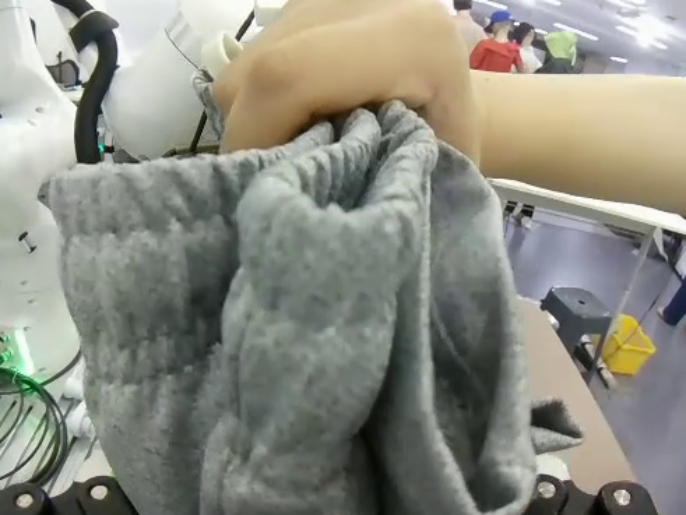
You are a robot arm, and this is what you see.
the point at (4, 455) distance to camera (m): 0.525
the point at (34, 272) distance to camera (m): 0.617
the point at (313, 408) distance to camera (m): 0.072
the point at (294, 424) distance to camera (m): 0.072
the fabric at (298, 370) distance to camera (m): 0.071
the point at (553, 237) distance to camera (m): 3.897
